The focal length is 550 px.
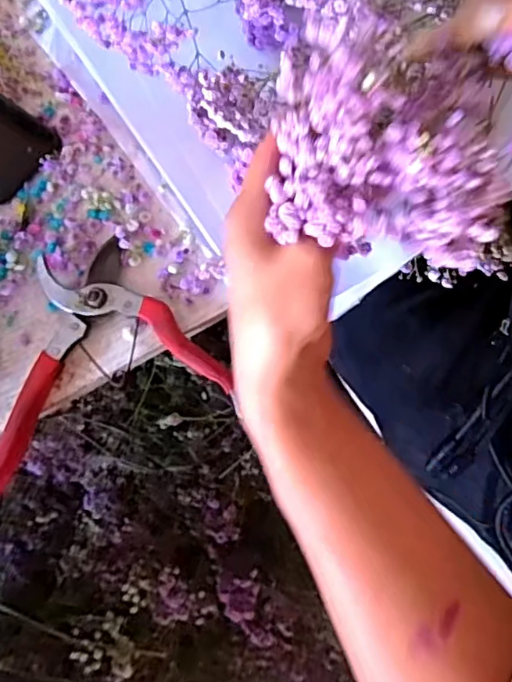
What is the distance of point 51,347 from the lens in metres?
0.424

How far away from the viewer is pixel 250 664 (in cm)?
94.2

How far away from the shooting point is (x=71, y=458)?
882 millimetres

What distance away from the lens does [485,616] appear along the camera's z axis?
0.299 m

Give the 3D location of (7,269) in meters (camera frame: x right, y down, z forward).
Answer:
(-0.192, -0.066, 0.451)

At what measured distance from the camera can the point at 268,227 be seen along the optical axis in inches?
11.23

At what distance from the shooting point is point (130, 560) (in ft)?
2.649

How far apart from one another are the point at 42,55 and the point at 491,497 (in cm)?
55.7

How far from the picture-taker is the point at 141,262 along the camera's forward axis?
0.444 meters

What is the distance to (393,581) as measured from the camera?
29.1cm

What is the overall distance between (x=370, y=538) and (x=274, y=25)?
40.1 centimetres

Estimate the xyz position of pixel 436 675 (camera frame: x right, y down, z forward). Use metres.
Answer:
(0.083, 0.139, 0.284)

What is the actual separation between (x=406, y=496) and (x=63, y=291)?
28.2 cm

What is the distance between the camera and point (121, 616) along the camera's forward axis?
74.0 cm

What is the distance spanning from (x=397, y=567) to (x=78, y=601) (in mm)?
626

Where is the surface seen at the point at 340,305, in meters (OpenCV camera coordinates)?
(0.066, -0.033, 0.417)
